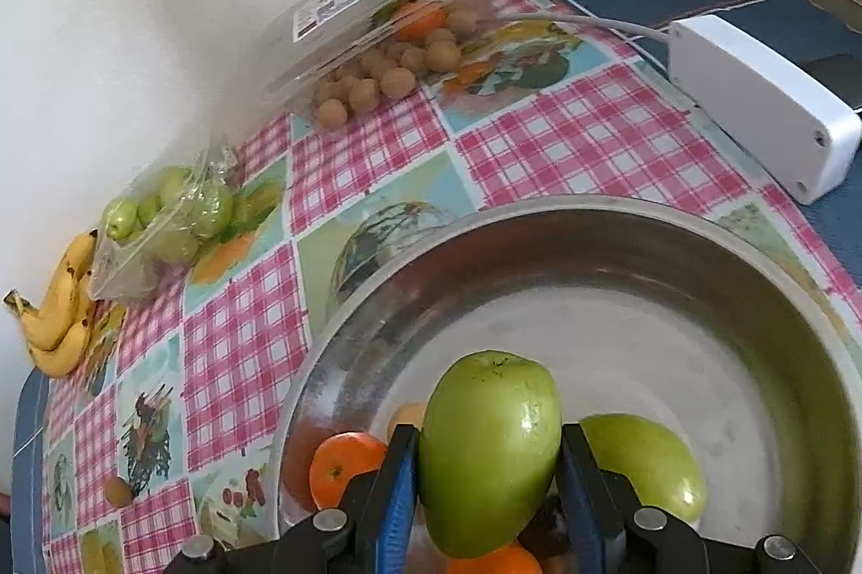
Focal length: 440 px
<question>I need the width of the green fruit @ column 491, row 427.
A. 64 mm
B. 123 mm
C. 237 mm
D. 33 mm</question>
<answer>D. 33 mm</answer>
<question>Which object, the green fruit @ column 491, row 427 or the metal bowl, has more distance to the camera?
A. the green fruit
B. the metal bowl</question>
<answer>B. the metal bowl</answer>
